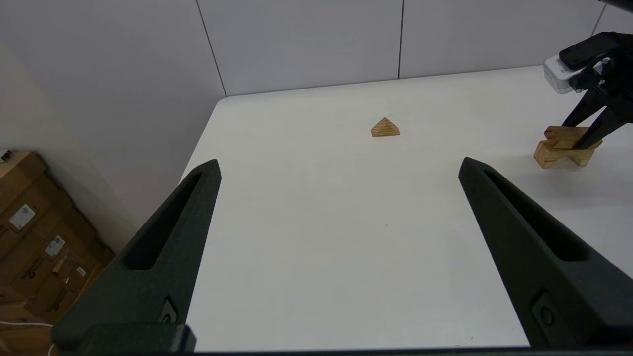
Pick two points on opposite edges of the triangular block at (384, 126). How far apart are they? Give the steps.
Actual size ≈ 4.2 cm
Endpoints: (372, 127), (397, 126)
Size in pixels = √((397 − 372)² + (127 − 126)²) = 25 px
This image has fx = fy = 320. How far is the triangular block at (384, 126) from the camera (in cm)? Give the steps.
Depth = focal length × actual size / size in pixels = 320 × 4.2 / 25 = 53.8 cm
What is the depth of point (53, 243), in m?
0.946
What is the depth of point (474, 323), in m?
0.305
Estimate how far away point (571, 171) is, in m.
0.448
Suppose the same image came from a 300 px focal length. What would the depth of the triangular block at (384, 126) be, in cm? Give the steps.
Depth = focal length × actual size / size in pixels = 300 × 4.2 / 25 = 50.4 cm
